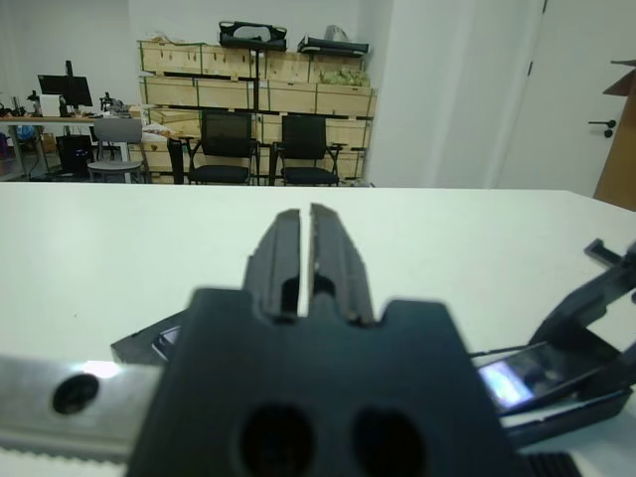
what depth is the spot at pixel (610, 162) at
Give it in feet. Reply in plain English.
From the viewpoint of this photo, the spot at pixel (610, 162) is 5.7 ft away.
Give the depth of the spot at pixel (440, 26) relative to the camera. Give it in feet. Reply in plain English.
From the lens, the spot at pixel (440, 26) is about 7.6 ft away.
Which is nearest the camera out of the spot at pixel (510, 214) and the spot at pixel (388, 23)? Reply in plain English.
Of the two, the spot at pixel (510, 214) and the spot at pixel (388, 23), the one nearest the camera is the spot at pixel (510, 214).
